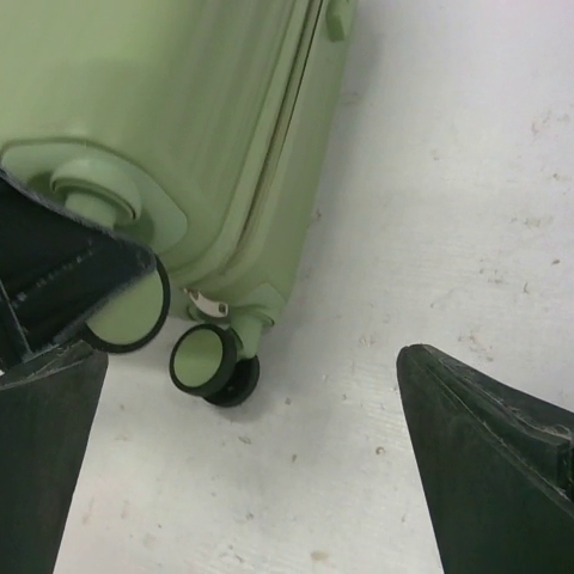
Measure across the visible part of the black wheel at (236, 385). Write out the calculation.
Real size ≈ 4.5 cm
Edge pixels: (218, 405), (258, 363)
Apparent size = √((258 - 218)² + (405 - 363)²) = 58 px
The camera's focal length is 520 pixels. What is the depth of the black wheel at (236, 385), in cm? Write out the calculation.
Distance from the camera = focal length · real size / apparent size = 520 · 4.5 / 58 = 40.3 cm
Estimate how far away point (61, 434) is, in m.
0.12
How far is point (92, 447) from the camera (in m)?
0.45
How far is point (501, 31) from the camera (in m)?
0.47
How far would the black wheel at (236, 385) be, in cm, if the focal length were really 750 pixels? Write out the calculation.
Distance from the camera = focal length · real size / apparent size = 750 · 4.5 / 58 = 58.2 cm
